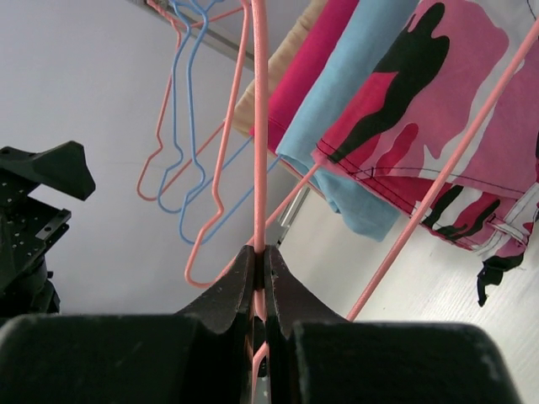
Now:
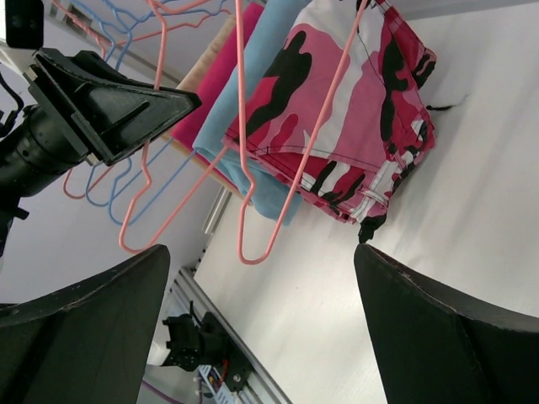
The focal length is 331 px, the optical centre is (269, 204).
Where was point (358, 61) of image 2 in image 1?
[520, 44]
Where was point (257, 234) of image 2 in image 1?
[338, 235]
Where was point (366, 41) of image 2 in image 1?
[537, 12]
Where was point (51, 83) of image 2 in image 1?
moved
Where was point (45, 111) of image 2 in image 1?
moved
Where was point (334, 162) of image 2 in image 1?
[460, 186]
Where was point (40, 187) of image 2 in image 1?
moved
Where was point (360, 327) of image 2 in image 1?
hidden
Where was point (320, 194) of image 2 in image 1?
[435, 228]
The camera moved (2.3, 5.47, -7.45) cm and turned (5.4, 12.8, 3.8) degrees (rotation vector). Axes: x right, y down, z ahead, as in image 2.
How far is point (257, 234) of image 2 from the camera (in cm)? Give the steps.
Match in image 1: (338, 235)
Lens distortion: small
Corrected for the turn = (338, 235) rotated by (-5.4, -12.8, -3.8) degrees = (266, 264)
Shift in y = 264 - 234 = 30 px
Pixels from centre = 264 - 204 = 60 px
Depth = (focal length * move down - pixels from centre * move ahead) / shift = (331 * 5.47 - 60 * (-7.45)) / 30 = (1810.57 - (-447)) / 30 = 2257.57 / 30 = 75.3 cm
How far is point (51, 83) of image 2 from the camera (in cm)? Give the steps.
Match in image 1: it moved, so can't triangulate
Depth ~ 25.9 cm
